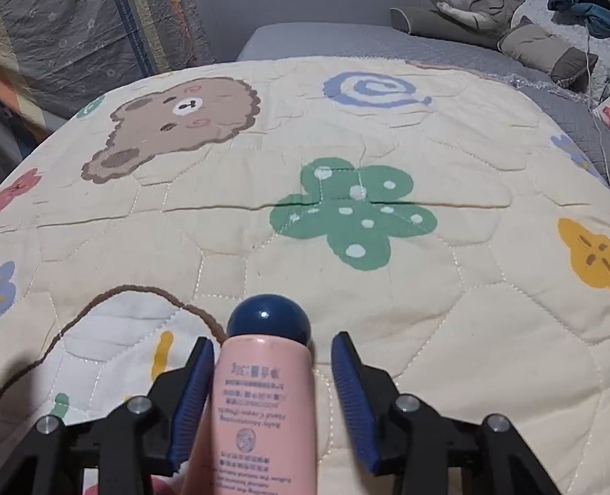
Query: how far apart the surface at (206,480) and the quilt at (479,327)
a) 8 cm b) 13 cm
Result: b
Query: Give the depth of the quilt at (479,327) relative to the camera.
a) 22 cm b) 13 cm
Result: b
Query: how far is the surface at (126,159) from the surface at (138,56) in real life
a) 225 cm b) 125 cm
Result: b
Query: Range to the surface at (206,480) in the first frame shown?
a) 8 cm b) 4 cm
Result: a
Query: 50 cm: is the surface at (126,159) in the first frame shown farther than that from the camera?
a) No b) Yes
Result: a
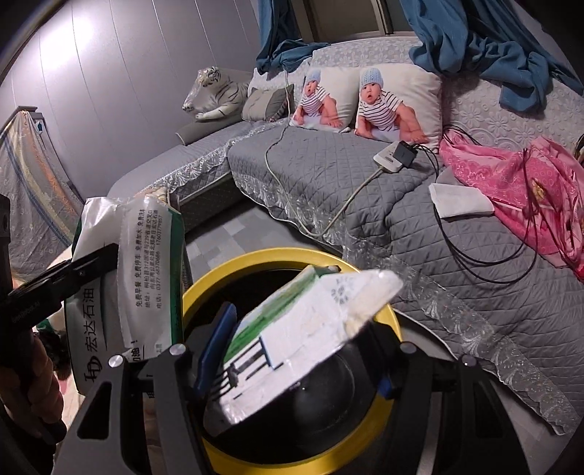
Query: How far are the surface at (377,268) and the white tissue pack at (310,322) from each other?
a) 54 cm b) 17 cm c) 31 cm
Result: a
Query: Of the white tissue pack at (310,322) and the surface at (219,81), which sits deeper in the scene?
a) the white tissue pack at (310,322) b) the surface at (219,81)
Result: b
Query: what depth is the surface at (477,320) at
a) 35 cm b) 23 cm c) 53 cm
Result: a
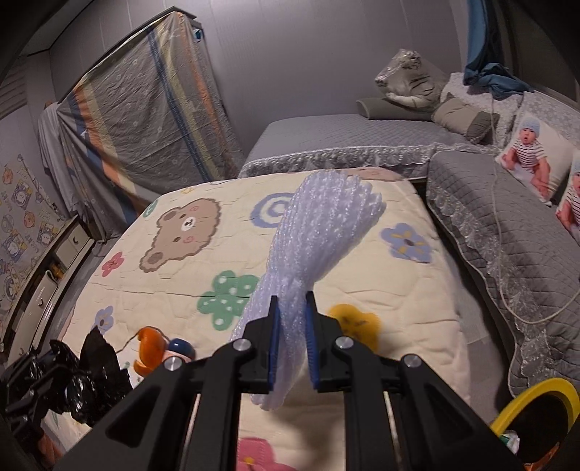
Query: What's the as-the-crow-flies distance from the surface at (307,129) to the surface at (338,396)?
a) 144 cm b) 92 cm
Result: a
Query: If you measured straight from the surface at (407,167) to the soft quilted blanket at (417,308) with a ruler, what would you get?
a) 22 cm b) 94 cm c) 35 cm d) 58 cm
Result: b
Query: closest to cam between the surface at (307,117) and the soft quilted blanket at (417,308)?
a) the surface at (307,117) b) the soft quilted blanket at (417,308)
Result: b
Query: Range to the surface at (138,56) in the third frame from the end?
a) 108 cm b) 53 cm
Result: a
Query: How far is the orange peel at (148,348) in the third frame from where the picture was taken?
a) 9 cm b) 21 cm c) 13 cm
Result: b
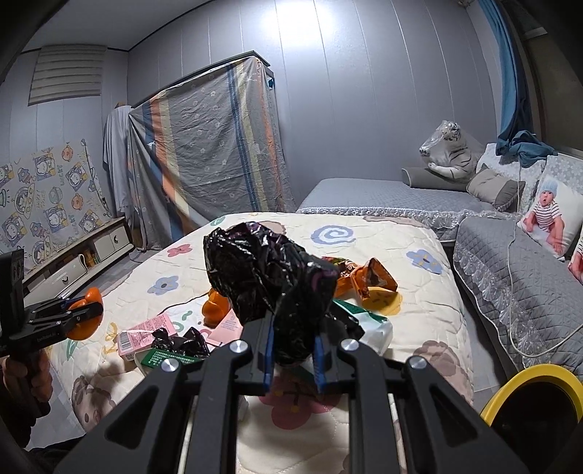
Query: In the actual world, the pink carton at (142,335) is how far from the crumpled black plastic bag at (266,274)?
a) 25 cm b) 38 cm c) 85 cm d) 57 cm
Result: a
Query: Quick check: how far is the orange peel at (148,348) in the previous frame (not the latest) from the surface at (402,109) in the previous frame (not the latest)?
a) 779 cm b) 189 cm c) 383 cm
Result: b
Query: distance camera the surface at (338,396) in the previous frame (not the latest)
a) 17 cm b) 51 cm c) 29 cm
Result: a
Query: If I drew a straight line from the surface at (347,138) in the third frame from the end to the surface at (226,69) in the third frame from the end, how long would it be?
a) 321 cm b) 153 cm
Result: b
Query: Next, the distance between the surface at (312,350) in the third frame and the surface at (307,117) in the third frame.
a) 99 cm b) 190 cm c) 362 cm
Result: b
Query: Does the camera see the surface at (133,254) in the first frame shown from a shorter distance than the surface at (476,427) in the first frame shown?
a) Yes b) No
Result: b
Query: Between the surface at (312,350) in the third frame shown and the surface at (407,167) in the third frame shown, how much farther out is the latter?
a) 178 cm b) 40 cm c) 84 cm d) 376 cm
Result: c
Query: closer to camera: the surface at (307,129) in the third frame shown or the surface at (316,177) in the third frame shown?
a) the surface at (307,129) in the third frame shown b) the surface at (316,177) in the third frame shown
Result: b
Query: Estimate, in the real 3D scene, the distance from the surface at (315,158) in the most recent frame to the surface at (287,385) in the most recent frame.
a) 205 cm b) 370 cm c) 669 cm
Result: a
